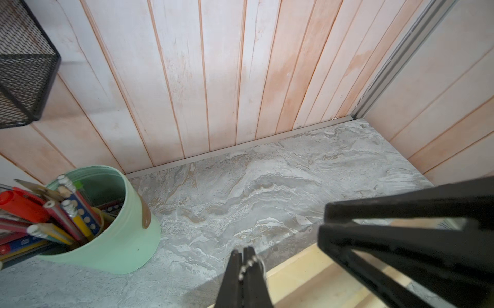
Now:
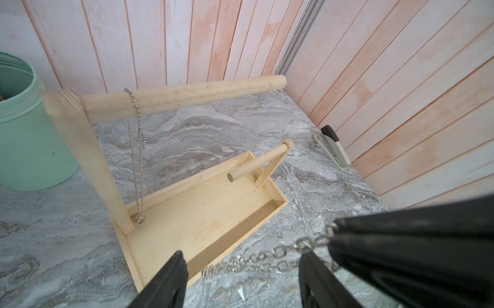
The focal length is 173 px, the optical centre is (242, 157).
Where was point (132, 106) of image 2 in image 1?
moved
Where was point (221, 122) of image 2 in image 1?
[295, 180]
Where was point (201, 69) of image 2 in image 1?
[272, 117]
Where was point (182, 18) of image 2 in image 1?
[257, 76]
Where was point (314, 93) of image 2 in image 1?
[422, 130]
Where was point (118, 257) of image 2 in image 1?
out of view
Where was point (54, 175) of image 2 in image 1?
[137, 263]
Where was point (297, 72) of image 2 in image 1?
[392, 102]
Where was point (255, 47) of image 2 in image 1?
[336, 83]
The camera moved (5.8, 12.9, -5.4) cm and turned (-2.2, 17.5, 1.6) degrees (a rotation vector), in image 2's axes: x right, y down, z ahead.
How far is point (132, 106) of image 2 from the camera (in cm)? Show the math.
Same point in image 1: it moved, so can't triangulate
Depth ≈ 12.7 cm
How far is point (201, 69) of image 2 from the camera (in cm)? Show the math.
Same point in image 1: (272, 117)
Lens distortion: small, but non-square pixels can throw off triangulation
Depth ≈ 51.6 cm
